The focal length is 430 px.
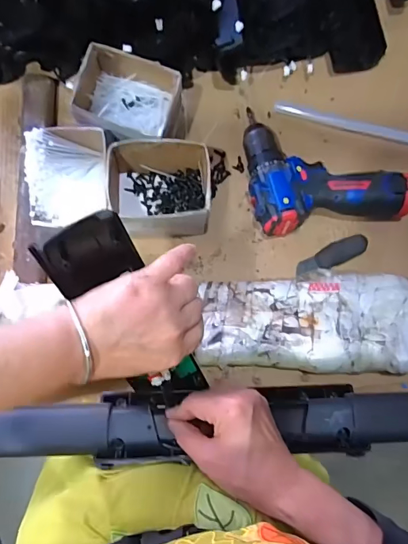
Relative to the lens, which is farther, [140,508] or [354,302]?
[354,302]

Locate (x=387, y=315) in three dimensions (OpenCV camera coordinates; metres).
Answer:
(0.226, 0.055, 0.520)

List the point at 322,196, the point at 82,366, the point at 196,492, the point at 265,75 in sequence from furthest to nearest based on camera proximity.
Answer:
the point at 265,75
the point at 322,196
the point at 196,492
the point at 82,366

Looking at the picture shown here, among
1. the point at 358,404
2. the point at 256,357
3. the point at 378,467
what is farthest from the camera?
the point at 378,467

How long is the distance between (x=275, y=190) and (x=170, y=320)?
0.29m

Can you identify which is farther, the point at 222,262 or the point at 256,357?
the point at 222,262

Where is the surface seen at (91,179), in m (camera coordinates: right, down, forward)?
(-0.134, -0.107, 0.530)

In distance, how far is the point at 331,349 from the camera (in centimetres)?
49.7

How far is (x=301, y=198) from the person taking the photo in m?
0.55

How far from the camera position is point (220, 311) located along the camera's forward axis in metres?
0.52

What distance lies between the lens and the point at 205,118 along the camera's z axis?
0.63 m

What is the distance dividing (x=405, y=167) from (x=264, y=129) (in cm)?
20.5

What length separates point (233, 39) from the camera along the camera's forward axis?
554 millimetres

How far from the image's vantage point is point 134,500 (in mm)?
318

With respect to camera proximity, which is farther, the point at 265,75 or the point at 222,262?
the point at 265,75

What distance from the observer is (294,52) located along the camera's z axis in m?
0.62

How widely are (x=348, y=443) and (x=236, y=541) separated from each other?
195 millimetres

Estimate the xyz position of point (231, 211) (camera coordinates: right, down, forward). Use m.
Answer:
(0.038, -0.080, 0.602)

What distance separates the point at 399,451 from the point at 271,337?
1.22m

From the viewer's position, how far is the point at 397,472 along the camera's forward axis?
55.21 inches

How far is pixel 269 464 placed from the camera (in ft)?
0.99

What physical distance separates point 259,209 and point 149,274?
0.28 m

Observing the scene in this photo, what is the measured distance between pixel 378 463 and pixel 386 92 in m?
1.28
